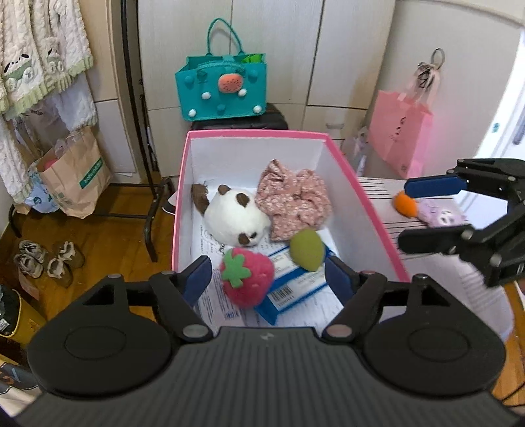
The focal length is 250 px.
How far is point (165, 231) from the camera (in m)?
1.084
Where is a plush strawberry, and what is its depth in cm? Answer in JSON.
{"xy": [246, 276], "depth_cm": 23.6}
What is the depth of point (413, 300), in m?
0.073
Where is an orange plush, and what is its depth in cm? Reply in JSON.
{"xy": [405, 204], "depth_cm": 39.3}
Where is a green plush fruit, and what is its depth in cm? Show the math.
Pixel: (306, 249)
Edge pixels: (297, 232), (317, 269)
Size in pixels = sqrt((317 - 297)^2 + (269 - 232)^2) = 42 px
Real size: about 5.1 cm
Distance = focal length * real size / size in pixels = 250 * 5.1 / 42 = 30.4 cm
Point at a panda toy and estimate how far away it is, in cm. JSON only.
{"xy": [235, 218], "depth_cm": 27.8}
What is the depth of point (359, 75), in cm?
96.1
